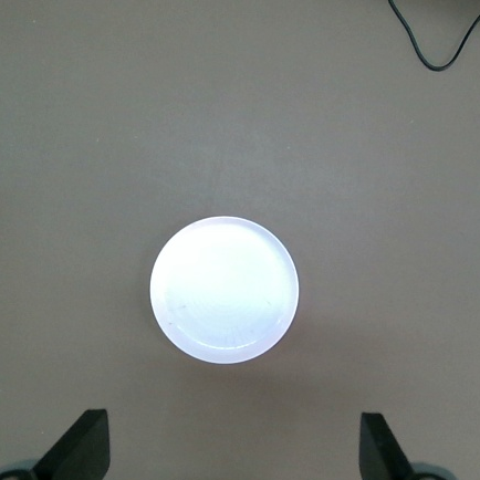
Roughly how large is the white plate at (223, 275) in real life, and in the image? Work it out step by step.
Real size ≈ 18.6 cm
Edge pixels: (150, 290), (298, 290)
Size in the image = 298 - 150 = 148 px
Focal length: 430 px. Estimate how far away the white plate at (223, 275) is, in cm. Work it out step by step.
Depth = focal length * real size / size in the image = 430 * 18.6 / 148 = 54.0 cm
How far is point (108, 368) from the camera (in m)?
0.560
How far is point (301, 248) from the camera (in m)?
0.553
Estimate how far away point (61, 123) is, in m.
0.538
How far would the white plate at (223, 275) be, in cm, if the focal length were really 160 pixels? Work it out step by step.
Depth = focal length * real size / size in the image = 160 * 18.6 / 148 = 20.1 cm
